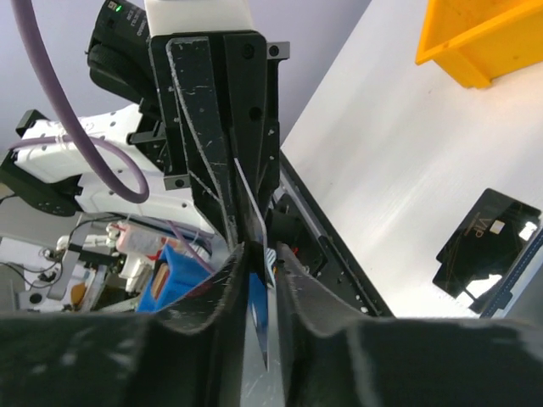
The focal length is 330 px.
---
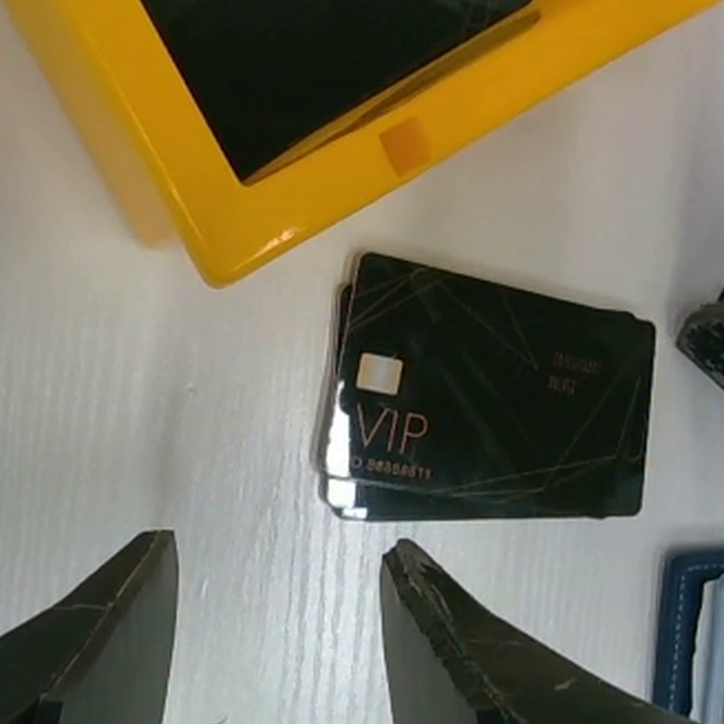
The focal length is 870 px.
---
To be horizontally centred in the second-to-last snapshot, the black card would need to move left.
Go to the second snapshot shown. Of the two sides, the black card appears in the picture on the right.
